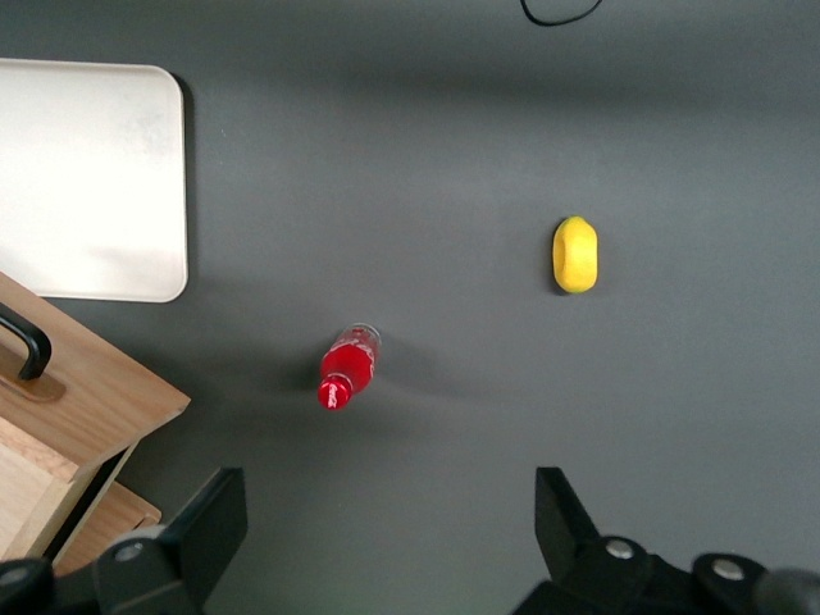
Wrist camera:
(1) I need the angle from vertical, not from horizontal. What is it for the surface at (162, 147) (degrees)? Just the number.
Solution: 90
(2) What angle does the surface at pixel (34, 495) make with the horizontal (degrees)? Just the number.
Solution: 14
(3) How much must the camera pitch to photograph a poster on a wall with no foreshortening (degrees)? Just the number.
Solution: 81
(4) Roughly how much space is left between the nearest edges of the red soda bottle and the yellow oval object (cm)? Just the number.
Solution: 21.1
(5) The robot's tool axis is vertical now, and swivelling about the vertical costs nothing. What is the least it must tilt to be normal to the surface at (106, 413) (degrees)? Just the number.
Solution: 84
